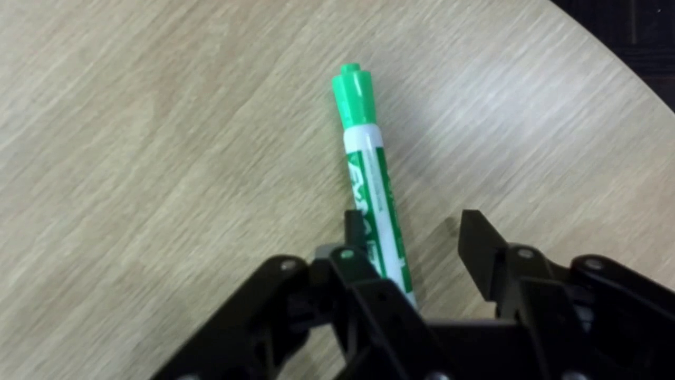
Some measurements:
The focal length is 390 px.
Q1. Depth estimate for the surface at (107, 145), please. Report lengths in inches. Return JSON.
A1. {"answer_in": 6.8}

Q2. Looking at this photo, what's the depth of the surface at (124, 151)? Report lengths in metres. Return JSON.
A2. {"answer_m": 0.173}

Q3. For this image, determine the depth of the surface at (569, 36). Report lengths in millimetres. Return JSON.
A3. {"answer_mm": 178}

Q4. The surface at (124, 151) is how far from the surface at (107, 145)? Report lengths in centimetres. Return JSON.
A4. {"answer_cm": 0.8}

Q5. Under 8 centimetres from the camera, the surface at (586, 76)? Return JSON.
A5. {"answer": false}

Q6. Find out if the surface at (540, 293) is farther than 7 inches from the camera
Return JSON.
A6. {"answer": false}

